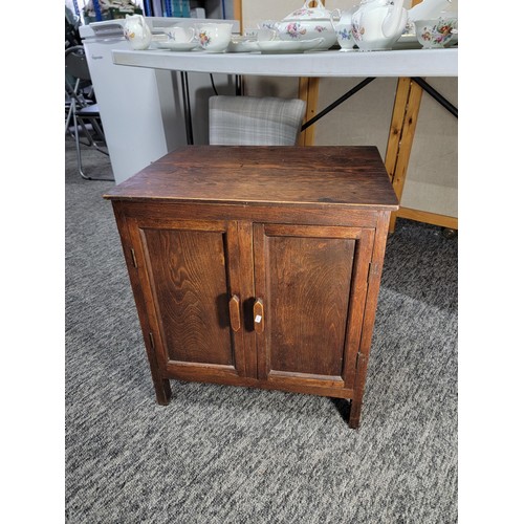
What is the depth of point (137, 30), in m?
1.153
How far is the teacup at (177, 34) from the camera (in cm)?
111.2
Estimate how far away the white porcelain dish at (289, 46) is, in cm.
91.7
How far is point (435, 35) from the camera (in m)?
0.708
